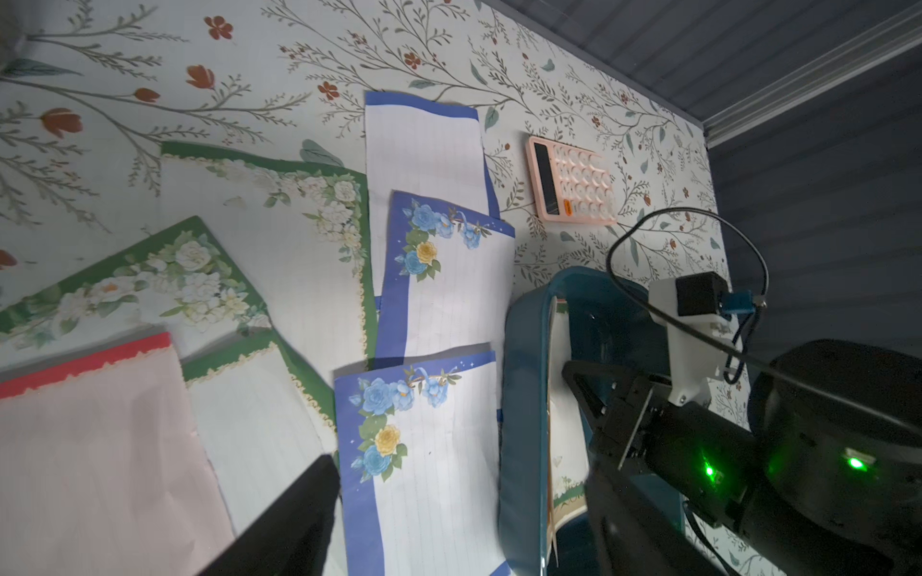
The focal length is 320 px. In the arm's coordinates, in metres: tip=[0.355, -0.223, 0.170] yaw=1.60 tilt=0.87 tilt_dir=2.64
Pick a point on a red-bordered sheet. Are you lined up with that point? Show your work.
Red-bordered sheet: at (90, 450)
Spot straight below the gripper: (351, 418)
Error right in the picture ≈ -0.122 m
Error up in the picture ≈ -0.007 m
Picture right, in the arm's axes = (cos(yaw), sin(yaw)) = (cos(1.60), sin(1.60)) = (-0.029, 1.000)
Picture up, in the arm's axes = (-sin(yaw), cos(yaw)) = (-1.000, -0.029)
Move = error right × picture right + error up × picture up = -0.122 × (-0.029, 1.000) + (-0.007) × (-1.000, -0.029) = (0.011, -0.122) m
New position = tip + move = (0.355, -0.223) + (0.011, -0.122) = (0.366, -0.345) m
Length of the move = √(0.011² + (-0.122)²) = 0.122 m
Lined up (within 0.02 m)? 0.122 ≥ 0.02, so no
